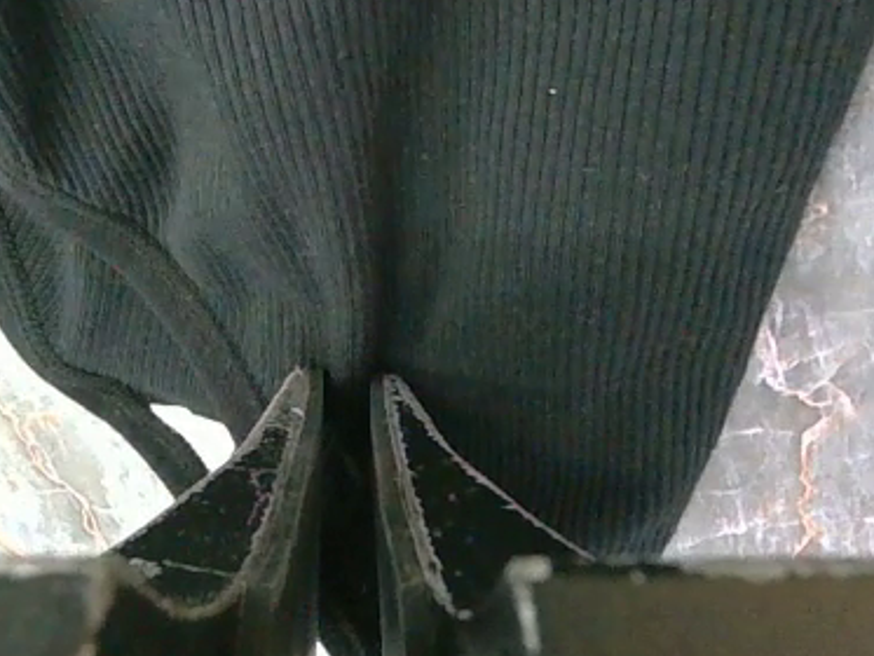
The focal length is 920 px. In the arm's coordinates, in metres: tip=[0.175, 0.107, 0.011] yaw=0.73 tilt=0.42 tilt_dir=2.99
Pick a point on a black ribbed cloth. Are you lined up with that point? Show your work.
Black ribbed cloth: pixel (418, 41)
Going straight down, the gripper lands at: (347, 395)
Error right in the picture ≈ 0.011 m
Error up in the picture ≈ 0.061 m
Picture right, in the arm's axes = (cos(yaw), sin(yaw)) = (cos(0.73), sin(0.73)) = (0.745, 0.667)
Picture up, in the arm's axes = (-sin(yaw), cos(yaw)) = (-0.667, 0.745)
Move = error right * picture right + error up * picture up = 0.011 * (0.745, 0.667) + 0.061 * (-0.667, 0.745) = (-0.032, 0.053) m
New position = tip + move = (0.175, 0.107) + (-0.032, 0.053) = (0.143, 0.160) m
Length of the move = sqrt((-0.032)^2 + 0.053^2) = 0.062 m
Lined up (within 0.02 m)? 0.062 >= 0.02, so no
